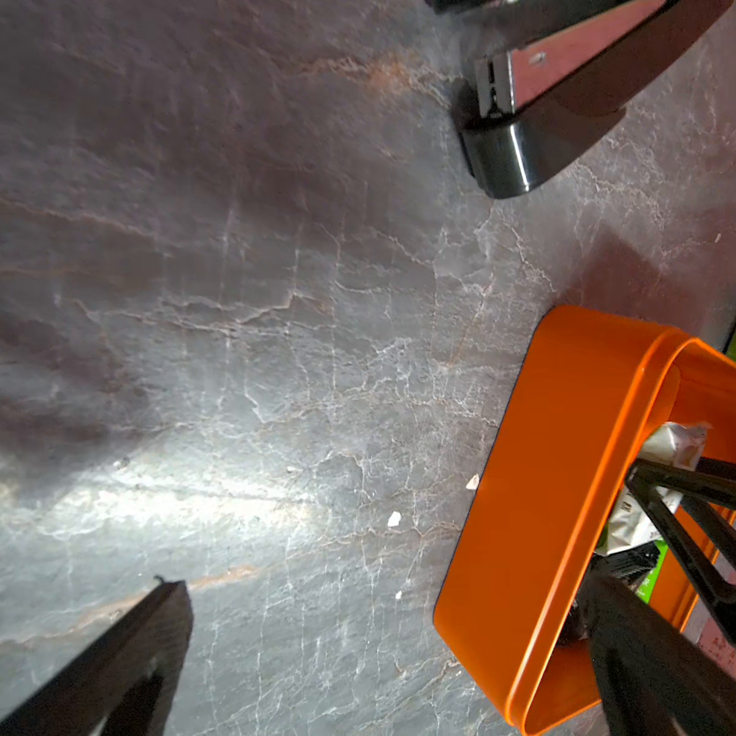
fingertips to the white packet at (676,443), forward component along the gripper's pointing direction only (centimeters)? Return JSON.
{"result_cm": 11.5}

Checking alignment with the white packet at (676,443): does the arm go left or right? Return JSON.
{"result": "right"}

